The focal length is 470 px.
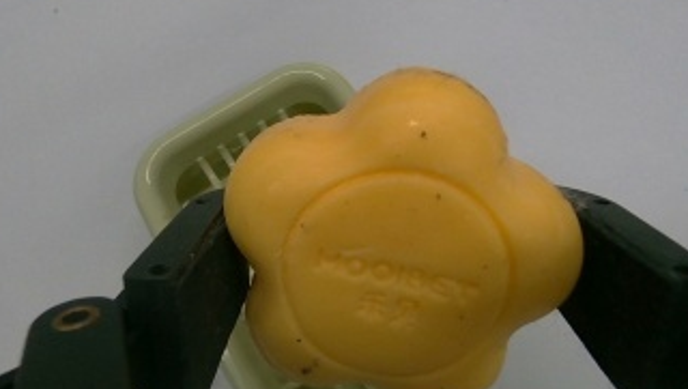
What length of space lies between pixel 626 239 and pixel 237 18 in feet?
0.627

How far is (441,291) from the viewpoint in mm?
71

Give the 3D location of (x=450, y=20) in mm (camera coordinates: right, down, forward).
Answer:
(48, -79, 211)

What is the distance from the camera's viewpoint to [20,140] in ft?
0.654

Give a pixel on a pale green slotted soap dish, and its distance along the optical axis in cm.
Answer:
(216, 149), 17.1 cm

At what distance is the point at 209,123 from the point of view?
0.165 m

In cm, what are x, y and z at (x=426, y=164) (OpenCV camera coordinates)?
(1.2, -0.4, 6.7)

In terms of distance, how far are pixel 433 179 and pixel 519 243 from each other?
0.66 inches

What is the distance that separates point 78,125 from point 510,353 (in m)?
0.197

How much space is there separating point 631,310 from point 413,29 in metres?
0.166

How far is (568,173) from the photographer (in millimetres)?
187

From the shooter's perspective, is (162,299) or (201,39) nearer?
(162,299)

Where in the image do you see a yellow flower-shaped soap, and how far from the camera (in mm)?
[403, 246], 70 mm

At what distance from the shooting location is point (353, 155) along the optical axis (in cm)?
7.0

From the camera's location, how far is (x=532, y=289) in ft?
0.239

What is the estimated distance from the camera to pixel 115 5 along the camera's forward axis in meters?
0.219

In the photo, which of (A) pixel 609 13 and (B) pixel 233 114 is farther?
(A) pixel 609 13

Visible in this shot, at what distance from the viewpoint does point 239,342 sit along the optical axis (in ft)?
0.466

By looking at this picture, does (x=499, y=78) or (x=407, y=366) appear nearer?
(x=407, y=366)
